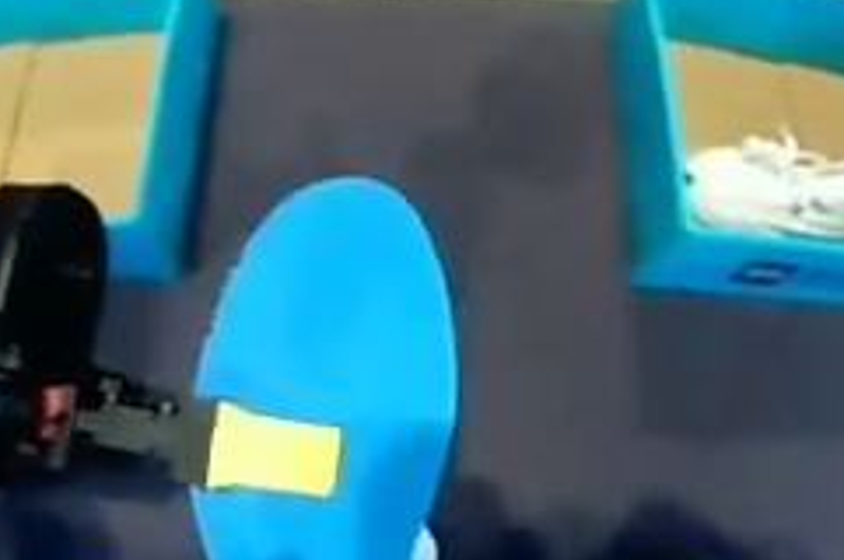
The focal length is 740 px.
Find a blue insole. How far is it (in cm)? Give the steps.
Location: (330, 330)
Endpoints: (193, 512), (420, 525)
Apparent size = sqrt((420 - 193)**2 + (525 - 512)**2) = 227 px
Actual size ~ 7.4 cm
Distance from the camera = focal length * actual size / apparent size = 740 * 7.4 / 227 = 24.1 cm
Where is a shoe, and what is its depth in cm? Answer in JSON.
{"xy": [758, 183], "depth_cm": 60.9}
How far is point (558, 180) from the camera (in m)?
0.690
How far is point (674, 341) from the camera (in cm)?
65.6
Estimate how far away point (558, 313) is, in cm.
66.0
